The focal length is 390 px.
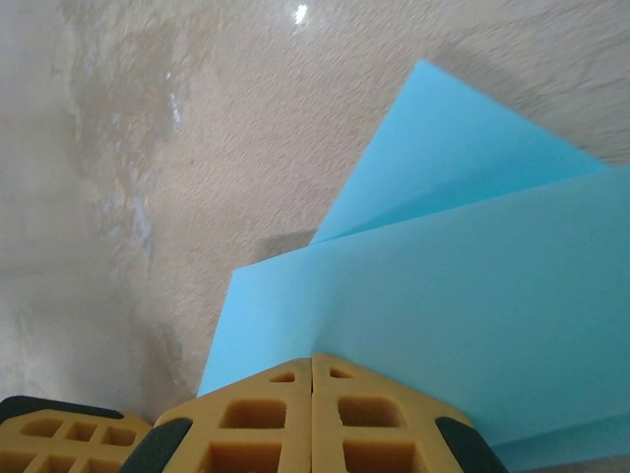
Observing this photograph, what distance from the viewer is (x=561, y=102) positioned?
0.202 feet

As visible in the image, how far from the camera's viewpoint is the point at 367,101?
8.2 centimetres

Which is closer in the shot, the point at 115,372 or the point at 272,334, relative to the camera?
the point at 272,334

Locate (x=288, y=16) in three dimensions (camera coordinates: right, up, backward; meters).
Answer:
(-0.006, 0.052, -0.093)

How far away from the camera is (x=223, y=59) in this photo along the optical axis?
0.353 ft

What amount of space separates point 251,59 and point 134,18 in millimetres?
62

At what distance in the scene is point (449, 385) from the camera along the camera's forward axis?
6.7 cm

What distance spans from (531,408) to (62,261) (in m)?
0.199

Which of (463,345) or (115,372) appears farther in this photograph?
(115,372)

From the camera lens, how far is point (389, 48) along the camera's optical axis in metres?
0.078

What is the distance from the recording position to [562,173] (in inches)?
2.38

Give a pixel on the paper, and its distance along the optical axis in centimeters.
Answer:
[463,296], 6.3 centimeters

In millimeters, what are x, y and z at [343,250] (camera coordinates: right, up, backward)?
(6, -3, -80)

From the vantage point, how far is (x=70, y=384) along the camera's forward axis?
19.2cm

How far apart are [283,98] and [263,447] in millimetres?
76

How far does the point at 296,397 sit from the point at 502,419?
0.114ft

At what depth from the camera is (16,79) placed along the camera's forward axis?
203mm

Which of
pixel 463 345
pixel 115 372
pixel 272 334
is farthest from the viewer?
pixel 115 372
